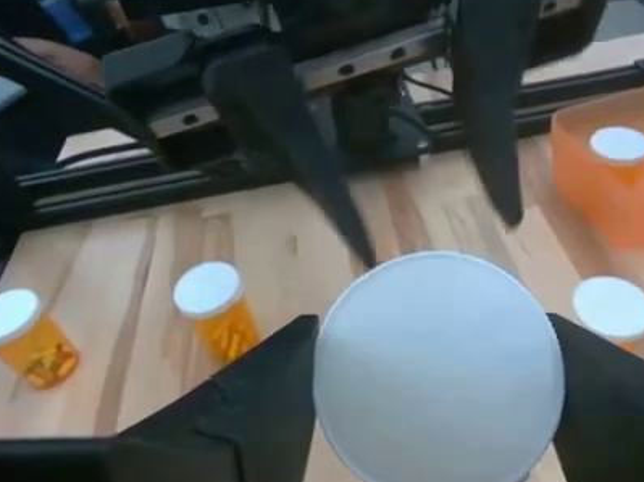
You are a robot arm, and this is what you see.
- How far should the jaws open to grab the round white cap near 209,290?
- About 44 mm.
